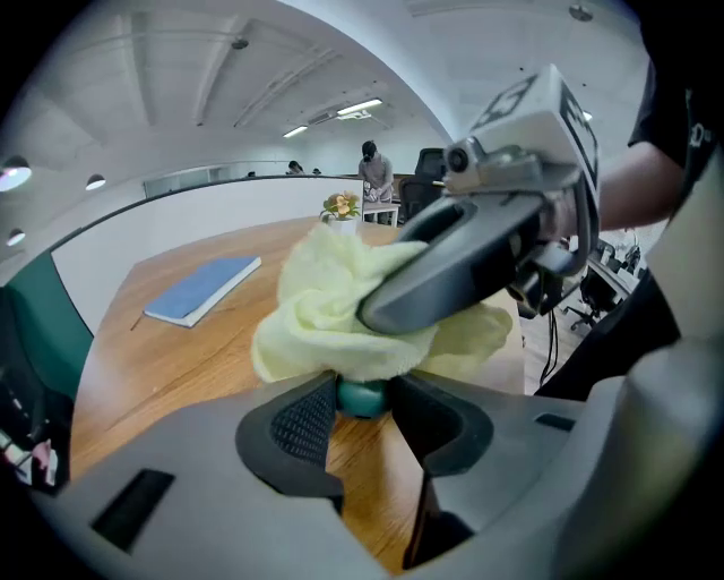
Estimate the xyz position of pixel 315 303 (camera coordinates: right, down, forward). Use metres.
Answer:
(-0.027, 0.008, 0.097)

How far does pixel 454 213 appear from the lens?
11.6cm

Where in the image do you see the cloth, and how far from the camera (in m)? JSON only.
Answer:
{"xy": [339, 313], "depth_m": 0.097}

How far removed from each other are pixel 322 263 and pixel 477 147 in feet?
0.487

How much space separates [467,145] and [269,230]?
2.390ft

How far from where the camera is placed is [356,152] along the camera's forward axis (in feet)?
13.445

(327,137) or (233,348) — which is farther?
(327,137)

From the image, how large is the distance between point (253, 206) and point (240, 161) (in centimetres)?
551.7

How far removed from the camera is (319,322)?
9.5cm

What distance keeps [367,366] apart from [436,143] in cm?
517.0

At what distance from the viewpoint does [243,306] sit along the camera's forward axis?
0.223 metres

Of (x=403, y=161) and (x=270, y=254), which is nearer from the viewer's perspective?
(x=270, y=254)

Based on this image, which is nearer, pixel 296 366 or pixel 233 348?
pixel 296 366

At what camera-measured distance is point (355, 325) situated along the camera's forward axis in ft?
0.330

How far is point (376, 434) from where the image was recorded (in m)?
0.107

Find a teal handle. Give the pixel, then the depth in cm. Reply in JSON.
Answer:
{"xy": [363, 398], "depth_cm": 7.1}

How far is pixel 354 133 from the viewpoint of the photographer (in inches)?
151.14

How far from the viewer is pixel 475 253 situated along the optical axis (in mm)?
75

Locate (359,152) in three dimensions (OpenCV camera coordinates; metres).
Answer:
(-0.064, -3.842, 4.079)
